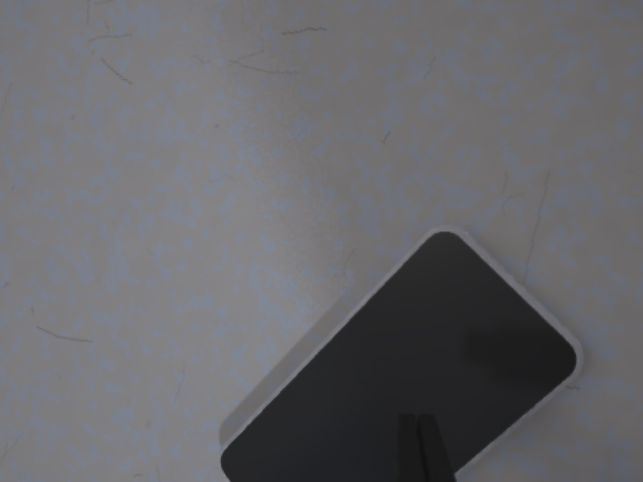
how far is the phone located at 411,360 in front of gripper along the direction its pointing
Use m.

Only counting the approach direction, the phone located at 411,360 is forward of the fingertip plane by 0.054m.

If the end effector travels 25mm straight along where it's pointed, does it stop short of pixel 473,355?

yep

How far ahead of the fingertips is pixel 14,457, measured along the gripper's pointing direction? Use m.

Looking down the gripper's axis, the fingertips are behind pixel 14,457 by 0.110m.

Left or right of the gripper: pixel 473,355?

Pixel 473,355 is positioned to the gripper's right.

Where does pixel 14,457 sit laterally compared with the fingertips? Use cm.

Taken left-right from the claw, pixel 14,457 is located 18.7cm to the left.

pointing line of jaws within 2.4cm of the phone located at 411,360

yep

